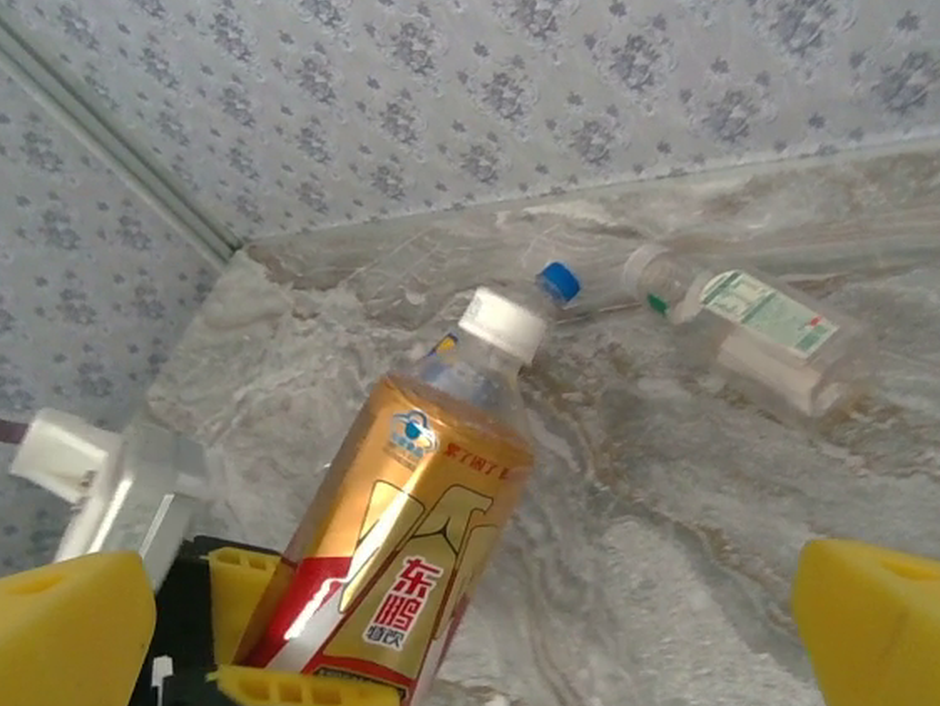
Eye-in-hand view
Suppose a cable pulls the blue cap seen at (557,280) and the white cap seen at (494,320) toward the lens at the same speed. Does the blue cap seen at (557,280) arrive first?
no
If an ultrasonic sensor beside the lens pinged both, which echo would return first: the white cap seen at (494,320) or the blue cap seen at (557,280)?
the white cap
